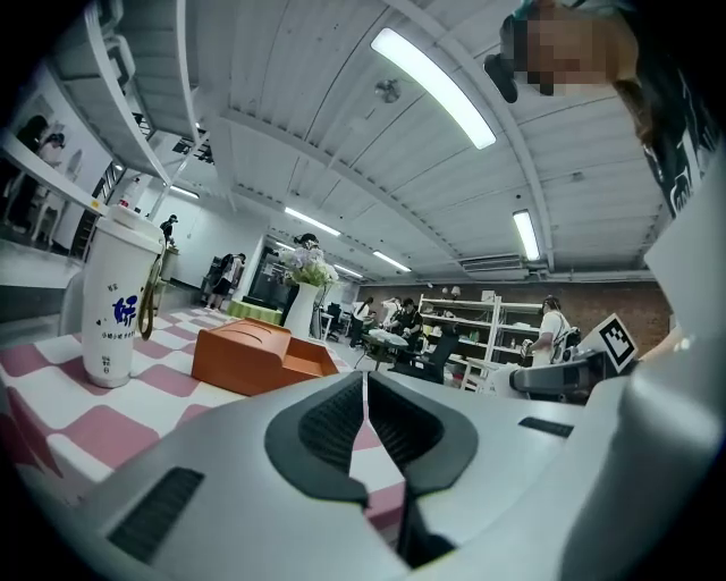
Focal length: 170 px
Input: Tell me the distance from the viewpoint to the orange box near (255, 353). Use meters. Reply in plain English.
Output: Roughly 0.23 m.
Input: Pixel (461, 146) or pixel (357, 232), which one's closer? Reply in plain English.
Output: I'd say pixel (461, 146).
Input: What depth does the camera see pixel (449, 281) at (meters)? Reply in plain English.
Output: It's about 4.28 m away.
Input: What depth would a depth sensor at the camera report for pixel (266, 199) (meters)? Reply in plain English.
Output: Somewhere near 3.35 m.
